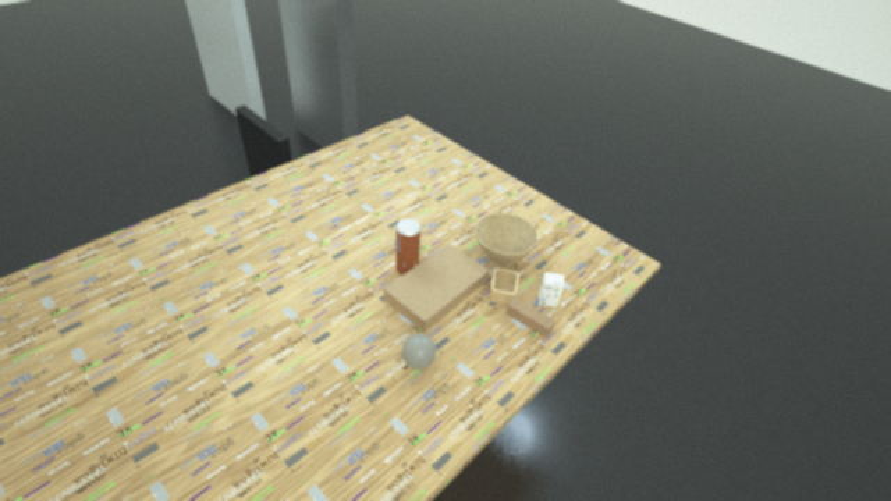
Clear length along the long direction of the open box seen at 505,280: 6 cm
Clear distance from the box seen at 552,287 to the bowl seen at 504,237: 7 cm
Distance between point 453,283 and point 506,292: 12 cm
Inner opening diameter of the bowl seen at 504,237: 14 cm
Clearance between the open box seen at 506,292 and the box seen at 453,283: 1 cm
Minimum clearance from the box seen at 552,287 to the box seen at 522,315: 4 cm
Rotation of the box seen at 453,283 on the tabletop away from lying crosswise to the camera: 48 deg
